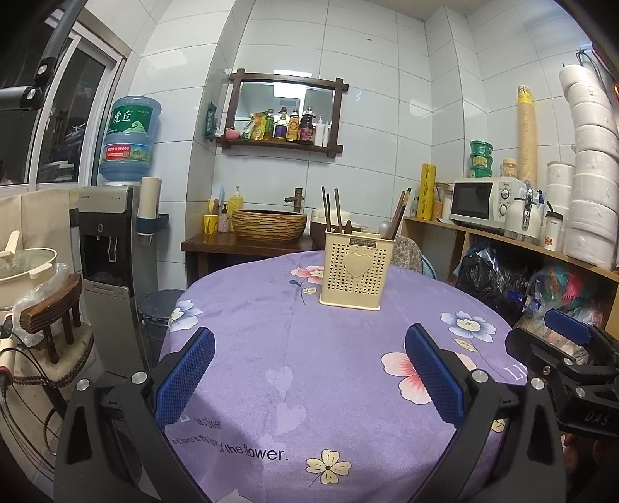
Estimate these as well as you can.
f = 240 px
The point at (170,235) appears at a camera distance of 100.2 centimeters.
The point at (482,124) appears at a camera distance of 108.1 centimeters.
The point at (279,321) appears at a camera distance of 40.7 centimeters.
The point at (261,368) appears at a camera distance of 28.0 centimeters.
